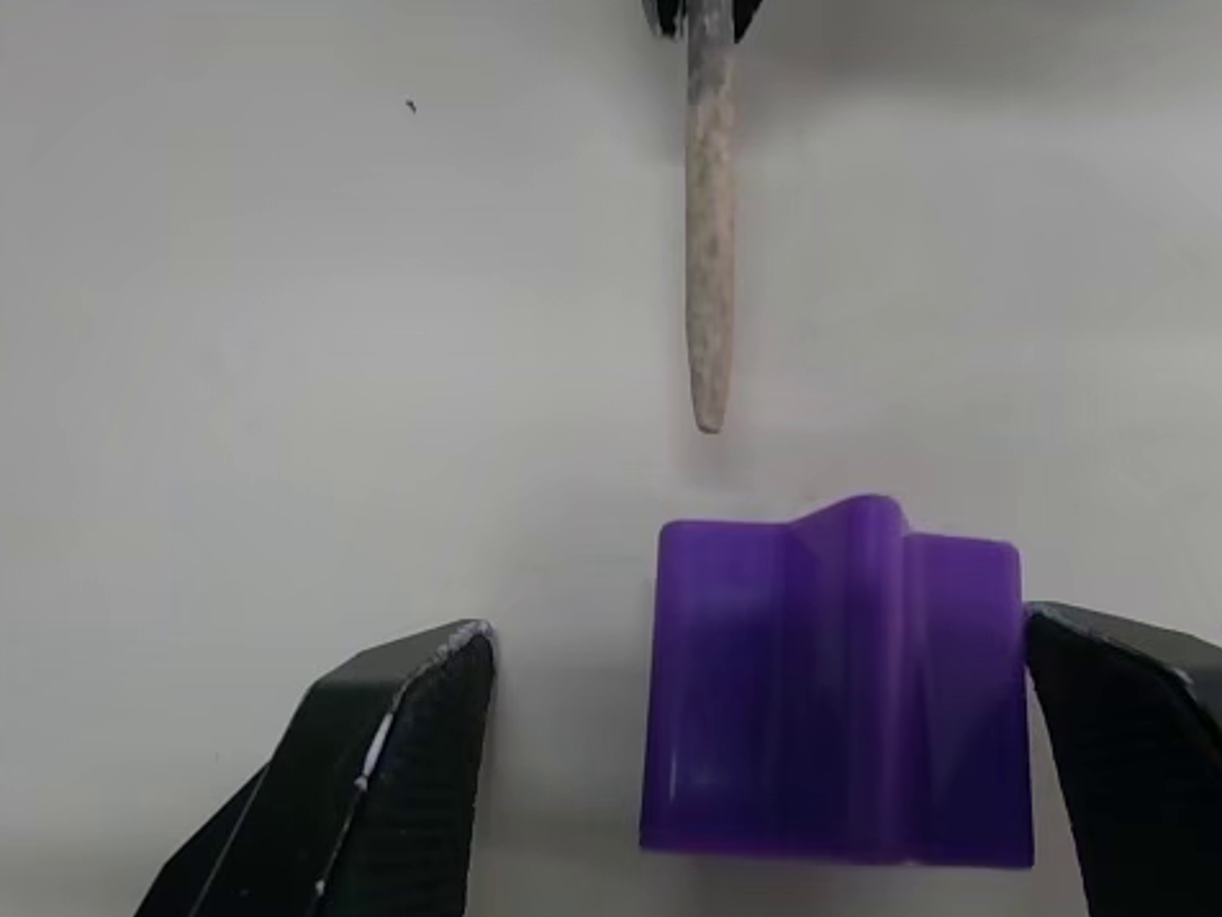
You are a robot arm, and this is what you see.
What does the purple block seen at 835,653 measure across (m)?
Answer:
0.033m.
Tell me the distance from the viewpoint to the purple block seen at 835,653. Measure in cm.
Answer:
8.7cm.
